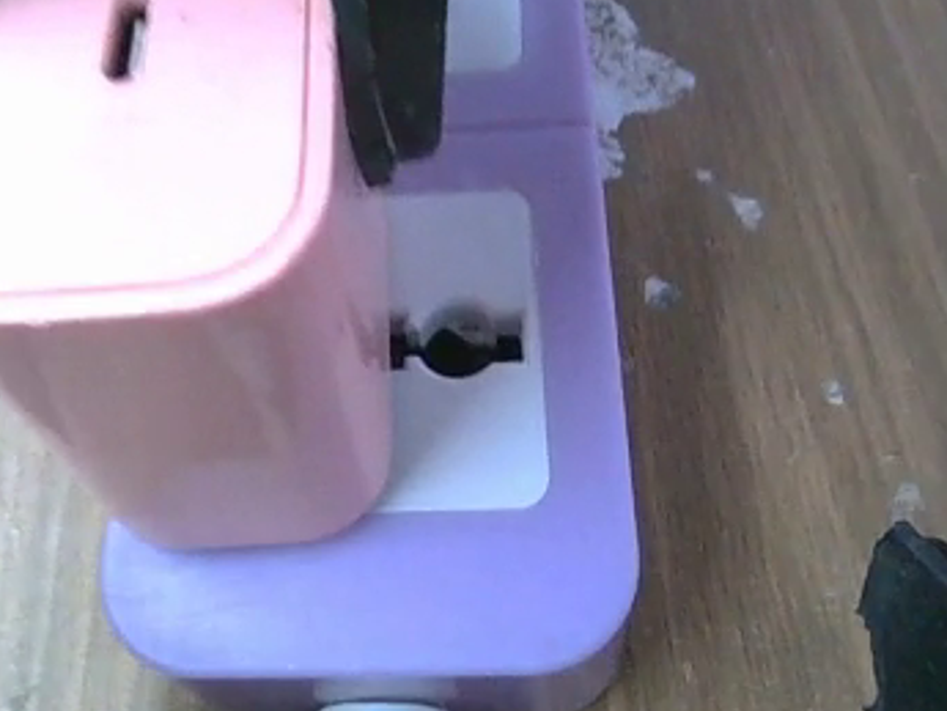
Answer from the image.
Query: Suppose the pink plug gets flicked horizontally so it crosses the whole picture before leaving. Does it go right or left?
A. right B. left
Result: A
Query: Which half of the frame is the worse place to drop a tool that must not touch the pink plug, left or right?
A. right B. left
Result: B
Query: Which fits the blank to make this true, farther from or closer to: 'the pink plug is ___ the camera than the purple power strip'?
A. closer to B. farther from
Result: A
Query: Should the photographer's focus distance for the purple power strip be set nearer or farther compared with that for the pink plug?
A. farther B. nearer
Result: A
